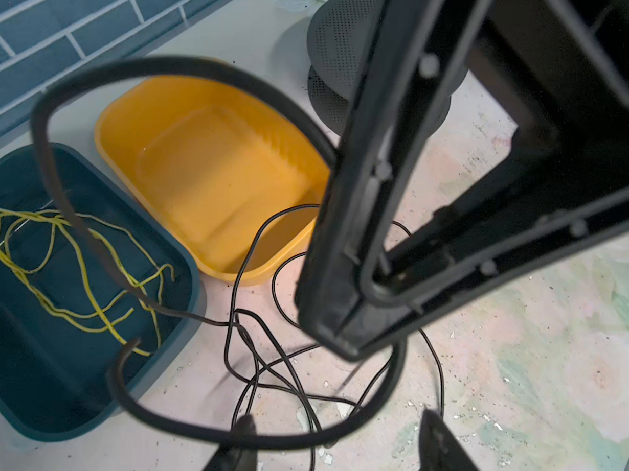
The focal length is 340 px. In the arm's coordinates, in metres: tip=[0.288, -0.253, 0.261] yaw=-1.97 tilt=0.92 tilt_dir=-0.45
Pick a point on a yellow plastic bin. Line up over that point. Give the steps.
Yellow plastic bin: at (207, 156)
Going straight down, the gripper lands at: (315, 414)
Offset right in the picture ≈ -0.136 m
Offset up in the picture ≈ 0.261 m
Picture right, in the arm's axes = (cos(yaw), sin(yaw)) = (cos(-1.97), sin(-1.97)) = (-0.389, -0.921)
Picture up, in the arm's axes = (-sin(yaw), cos(yaw)) = (0.921, -0.389)
Move = offset right × picture right + offset up × picture up = -0.136 × (-0.389, -0.921) + 0.261 × (0.921, -0.389) = (0.293, 0.024) m
Target = tip + move = (0.288, -0.253) + (0.293, 0.024) = (0.581, -0.229) m
Distance to move = √(0.293² + 0.024²) = 0.294 m
Already lined up (within 0.02 m)? 0.294 ≥ 0.02, so no
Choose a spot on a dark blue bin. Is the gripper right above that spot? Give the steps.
Dark blue bin: at (37, 364)
Going straight down, the gripper lands at: (315, 414)
Offset right in the picture ≈ -0.256 m
Offset up in the picture ≈ 0.040 m
Picture right, in the arm's axes = (cos(yaw), sin(yaw)) = (cos(-1.97), sin(-1.97)) = (-0.389, -0.921)
Picture up, in the arm's axes = (-sin(yaw), cos(yaw)) = (0.921, -0.389)
Move = offset right × picture right + offset up × picture up = -0.256 × (-0.389, -0.921) + 0.040 × (0.921, -0.389) = (0.136, 0.220) m
Target = tip + move = (0.288, -0.253) + (0.136, 0.220) = (0.424, -0.033) m
Distance to move = √(0.136² + 0.220²) = 0.259 m
Lined up (within 0.02 m)? 0.259 ≥ 0.02, so no
